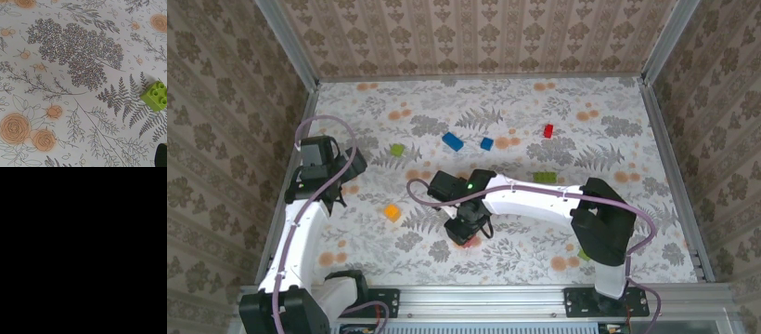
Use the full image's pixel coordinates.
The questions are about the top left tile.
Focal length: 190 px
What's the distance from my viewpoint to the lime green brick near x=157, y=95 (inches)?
10.1 inches
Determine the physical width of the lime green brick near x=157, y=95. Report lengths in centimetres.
3.4 centimetres
